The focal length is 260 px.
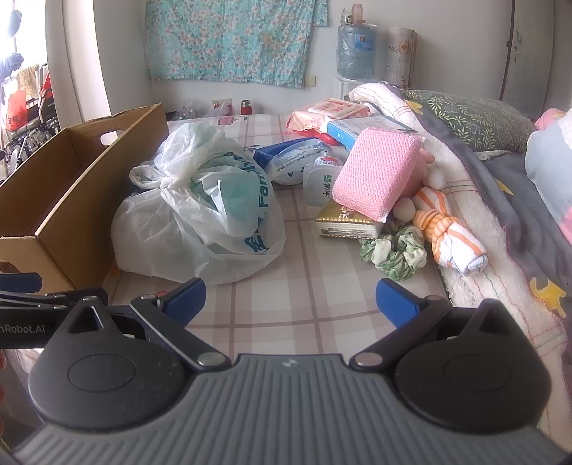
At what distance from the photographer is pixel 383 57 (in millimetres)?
1538

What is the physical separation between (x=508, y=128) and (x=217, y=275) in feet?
2.199

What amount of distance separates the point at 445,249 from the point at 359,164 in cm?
13.4

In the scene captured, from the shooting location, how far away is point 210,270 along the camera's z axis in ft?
0.842

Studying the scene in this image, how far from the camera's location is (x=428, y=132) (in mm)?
407

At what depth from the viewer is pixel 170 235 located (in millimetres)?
250

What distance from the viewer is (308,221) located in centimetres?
33.9

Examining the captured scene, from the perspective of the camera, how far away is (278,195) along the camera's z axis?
0.385m

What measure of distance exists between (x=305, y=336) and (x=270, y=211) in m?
0.162

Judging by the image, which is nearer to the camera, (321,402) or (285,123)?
(321,402)

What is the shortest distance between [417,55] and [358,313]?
199.3 centimetres

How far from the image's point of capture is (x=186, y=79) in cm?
170.8

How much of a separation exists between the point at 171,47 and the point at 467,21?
2224mm

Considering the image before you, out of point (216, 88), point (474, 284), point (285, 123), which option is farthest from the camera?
point (216, 88)

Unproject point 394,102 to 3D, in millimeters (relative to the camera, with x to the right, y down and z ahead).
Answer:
(223, -242, 495)

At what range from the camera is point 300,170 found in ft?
1.267

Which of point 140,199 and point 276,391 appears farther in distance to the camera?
point 140,199

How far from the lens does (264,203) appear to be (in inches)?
12.27

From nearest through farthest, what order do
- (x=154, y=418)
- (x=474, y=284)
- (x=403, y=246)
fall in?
1. (x=154, y=418)
2. (x=474, y=284)
3. (x=403, y=246)

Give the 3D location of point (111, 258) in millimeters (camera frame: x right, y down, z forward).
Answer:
(-226, 52, 287)

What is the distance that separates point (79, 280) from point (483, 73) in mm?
2535

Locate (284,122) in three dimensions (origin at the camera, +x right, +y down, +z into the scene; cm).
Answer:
(-1.0, -22.6, 61.1)
